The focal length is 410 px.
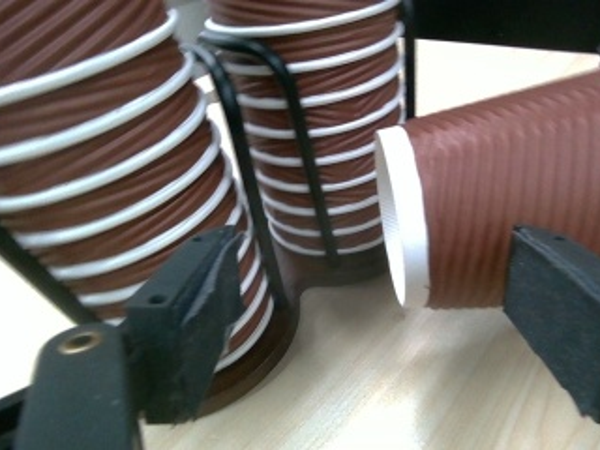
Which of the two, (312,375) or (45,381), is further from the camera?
(312,375)

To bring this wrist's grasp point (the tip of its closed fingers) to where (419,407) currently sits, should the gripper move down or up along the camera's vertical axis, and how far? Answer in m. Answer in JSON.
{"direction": "down", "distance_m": 0.069}

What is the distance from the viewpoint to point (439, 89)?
1.321 feet

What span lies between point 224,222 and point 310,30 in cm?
8.1

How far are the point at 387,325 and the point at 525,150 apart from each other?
0.377ft

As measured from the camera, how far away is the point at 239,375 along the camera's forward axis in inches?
7.24

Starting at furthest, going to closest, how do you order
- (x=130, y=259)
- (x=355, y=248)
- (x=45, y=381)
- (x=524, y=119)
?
(x=355, y=248), (x=130, y=259), (x=524, y=119), (x=45, y=381)

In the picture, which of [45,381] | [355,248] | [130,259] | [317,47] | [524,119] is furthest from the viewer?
[355,248]

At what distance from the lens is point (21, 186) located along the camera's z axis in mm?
118

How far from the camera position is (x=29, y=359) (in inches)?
9.08

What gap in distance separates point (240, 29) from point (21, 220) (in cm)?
10.1

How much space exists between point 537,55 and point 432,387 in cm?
41.8

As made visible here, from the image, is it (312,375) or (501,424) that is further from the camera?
(312,375)

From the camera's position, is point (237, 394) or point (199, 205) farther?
point (237, 394)

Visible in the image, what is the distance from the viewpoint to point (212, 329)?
0.085 meters

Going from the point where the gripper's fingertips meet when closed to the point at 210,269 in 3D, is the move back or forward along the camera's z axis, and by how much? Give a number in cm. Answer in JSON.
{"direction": "back", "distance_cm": 2.5}

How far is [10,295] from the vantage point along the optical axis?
27.6 cm

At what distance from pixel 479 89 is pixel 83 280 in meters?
0.383

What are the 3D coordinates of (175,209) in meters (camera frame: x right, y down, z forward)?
(-0.042, -0.005, 0.141)

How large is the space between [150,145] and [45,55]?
0.034 m

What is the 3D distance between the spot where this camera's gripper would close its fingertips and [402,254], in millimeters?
21

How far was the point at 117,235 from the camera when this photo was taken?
13.3 cm

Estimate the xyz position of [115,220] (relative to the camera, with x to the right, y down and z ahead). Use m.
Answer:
(-0.056, -0.001, 0.129)

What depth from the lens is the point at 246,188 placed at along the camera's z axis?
0.164 meters

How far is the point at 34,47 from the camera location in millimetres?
103

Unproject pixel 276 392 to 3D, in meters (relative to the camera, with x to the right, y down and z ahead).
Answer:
(-0.010, 0.076, 0.185)

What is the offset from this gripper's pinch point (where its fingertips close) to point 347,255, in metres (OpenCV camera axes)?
(0.008, 0.009, 0.111)
